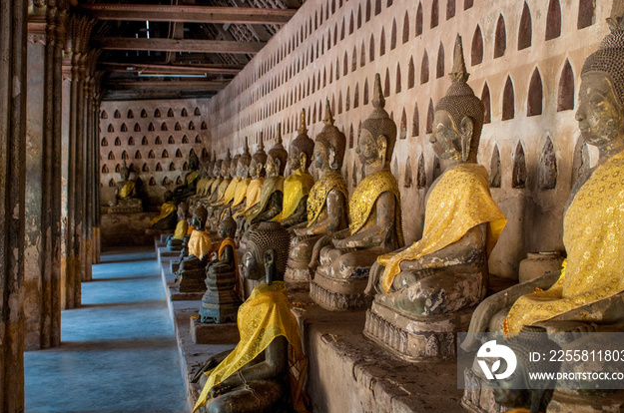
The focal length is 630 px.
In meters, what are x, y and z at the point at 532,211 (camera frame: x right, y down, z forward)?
(1.69, 0.04, 4.90)

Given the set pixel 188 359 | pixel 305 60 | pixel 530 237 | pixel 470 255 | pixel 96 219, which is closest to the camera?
pixel 470 255

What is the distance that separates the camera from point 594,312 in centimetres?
259

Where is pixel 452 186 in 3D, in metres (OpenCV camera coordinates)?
(0.90, -0.13, 4.05)

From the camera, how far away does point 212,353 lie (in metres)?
5.89

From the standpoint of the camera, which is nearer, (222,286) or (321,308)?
(321,308)

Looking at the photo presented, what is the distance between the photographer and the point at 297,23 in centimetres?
1228

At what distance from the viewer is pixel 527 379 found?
6.51ft

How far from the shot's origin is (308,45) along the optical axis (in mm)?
11489

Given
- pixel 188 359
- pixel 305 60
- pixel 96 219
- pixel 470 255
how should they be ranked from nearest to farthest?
pixel 470 255 → pixel 188 359 → pixel 305 60 → pixel 96 219

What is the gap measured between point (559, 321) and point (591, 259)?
0.47 m

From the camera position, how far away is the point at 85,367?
22.0 ft

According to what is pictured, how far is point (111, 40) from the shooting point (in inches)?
593

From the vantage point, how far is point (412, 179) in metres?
6.96

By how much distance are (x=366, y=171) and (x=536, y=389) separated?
385 centimetres

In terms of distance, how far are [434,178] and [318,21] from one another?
17.7ft

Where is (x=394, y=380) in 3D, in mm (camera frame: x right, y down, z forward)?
(425, 894, 3247)

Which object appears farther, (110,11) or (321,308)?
(110,11)

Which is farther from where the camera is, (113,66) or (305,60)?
(113,66)

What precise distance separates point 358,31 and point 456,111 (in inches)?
194

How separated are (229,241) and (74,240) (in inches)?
189

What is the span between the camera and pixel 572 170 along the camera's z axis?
14.6 ft

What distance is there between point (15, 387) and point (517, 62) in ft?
15.8
